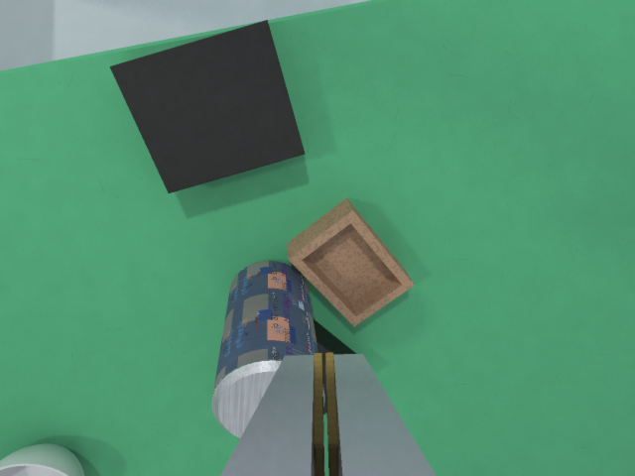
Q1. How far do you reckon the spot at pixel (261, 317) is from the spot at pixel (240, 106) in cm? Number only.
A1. 13.2

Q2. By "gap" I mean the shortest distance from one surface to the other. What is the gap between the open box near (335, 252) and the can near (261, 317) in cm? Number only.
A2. 0.8

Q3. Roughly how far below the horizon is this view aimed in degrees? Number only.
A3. 63

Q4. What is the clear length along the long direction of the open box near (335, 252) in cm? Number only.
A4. 7.1

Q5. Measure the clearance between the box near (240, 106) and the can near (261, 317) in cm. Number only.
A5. 8.0

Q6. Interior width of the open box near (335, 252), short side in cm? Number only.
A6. 4.6

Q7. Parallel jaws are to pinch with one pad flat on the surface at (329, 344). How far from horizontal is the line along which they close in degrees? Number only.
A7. 1

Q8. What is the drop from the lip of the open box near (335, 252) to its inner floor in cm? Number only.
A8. 1.9

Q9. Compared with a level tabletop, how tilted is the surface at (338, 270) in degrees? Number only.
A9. 0

